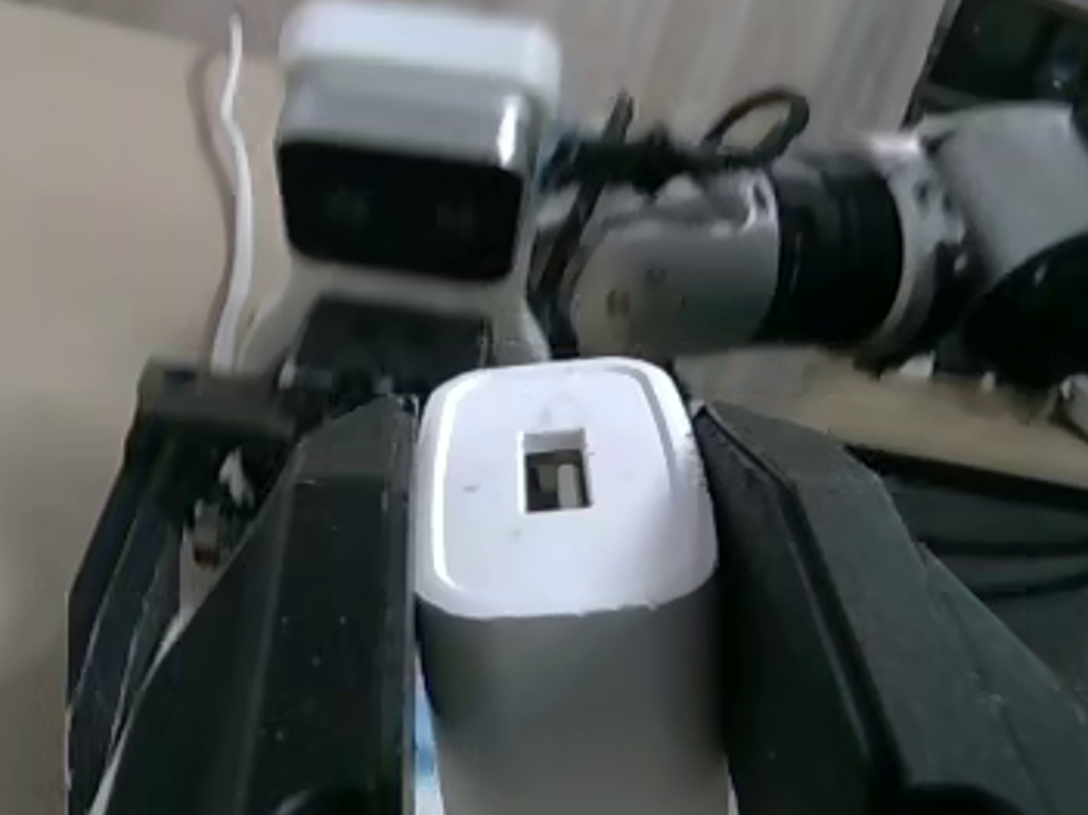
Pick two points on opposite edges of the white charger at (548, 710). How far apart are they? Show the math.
True size ≈ 2.0 cm
Edge pixels: (436, 716), (717, 701)
Apparent size = sqrt((717 - 436)^2 + (716 - 701)^2) = 281 px
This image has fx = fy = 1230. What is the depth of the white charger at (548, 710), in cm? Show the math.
Distance from the camera = focal length * true size / apparent size = 1230 * 2.0 / 281 = 8.8 cm
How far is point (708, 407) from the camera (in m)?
0.098
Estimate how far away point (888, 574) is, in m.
0.070
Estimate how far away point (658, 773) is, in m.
0.088
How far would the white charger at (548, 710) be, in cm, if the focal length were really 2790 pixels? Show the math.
Distance from the camera = focal length * true size / apparent size = 2790 * 2.0 / 281 = 19.9 cm
